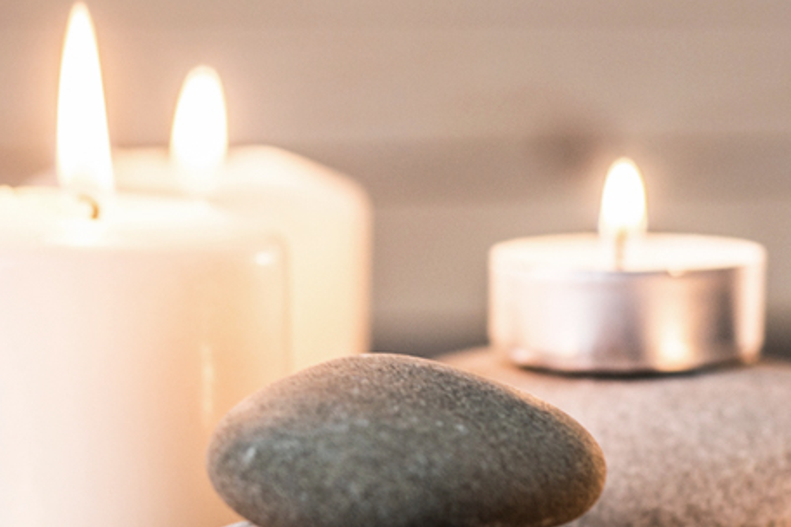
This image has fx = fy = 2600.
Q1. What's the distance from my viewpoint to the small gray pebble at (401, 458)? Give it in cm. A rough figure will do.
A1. approximately 30 cm

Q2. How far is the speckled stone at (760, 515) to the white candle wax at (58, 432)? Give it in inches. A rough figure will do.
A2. approximately 4 in

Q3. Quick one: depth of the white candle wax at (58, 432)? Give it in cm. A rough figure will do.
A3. approximately 35 cm

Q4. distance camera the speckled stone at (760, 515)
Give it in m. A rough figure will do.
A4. approximately 0.36 m

